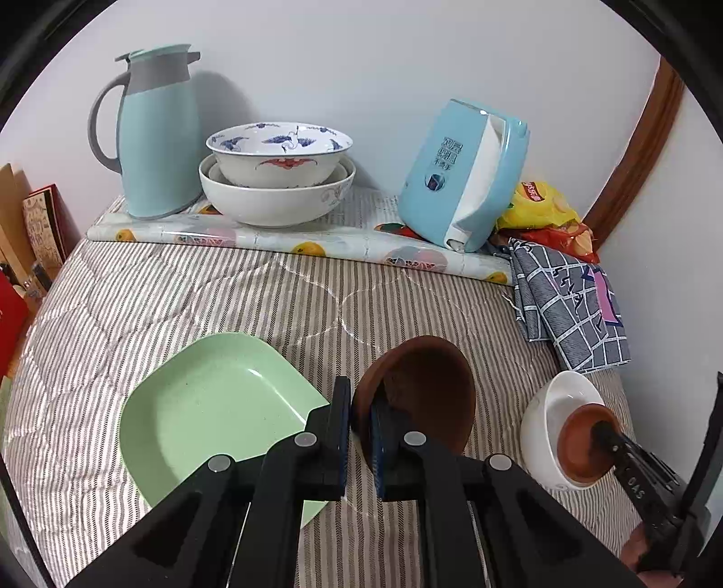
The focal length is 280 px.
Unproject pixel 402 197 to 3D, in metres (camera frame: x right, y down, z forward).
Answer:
(0.064, -0.165, 0.366)

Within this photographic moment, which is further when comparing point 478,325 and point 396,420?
point 478,325

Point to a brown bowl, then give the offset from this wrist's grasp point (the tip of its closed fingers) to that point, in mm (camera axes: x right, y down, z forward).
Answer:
[420, 388], offset (31, 2, 1)

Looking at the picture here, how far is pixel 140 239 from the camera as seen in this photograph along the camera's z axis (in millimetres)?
257

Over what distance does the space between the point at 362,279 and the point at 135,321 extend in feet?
0.806

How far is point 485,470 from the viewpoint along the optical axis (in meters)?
0.063

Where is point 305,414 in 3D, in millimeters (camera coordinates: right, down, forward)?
(-35, 69, 181)

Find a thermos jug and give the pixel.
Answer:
(153,131)

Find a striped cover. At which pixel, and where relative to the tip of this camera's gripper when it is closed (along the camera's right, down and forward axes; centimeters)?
[225,289], offset (-13.1, -6.0, 12.4)

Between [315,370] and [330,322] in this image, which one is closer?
[315,370]

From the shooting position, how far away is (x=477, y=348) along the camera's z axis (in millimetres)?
280

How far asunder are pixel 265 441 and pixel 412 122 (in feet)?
1.467

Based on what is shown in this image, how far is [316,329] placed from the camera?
25.2 cm

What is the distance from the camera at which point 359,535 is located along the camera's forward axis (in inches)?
6.08

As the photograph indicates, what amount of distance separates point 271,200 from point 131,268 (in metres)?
0.188

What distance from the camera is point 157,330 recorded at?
0.212 m

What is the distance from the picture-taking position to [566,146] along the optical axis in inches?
13.57

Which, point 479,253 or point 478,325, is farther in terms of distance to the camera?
point 479,253

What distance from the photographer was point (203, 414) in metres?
0.171

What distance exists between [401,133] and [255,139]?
0.220m

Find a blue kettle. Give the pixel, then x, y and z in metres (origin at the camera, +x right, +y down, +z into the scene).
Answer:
(465,177), at (0.127, -0.161, 0.279)

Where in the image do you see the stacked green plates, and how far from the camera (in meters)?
(212,407), 0.175 meters
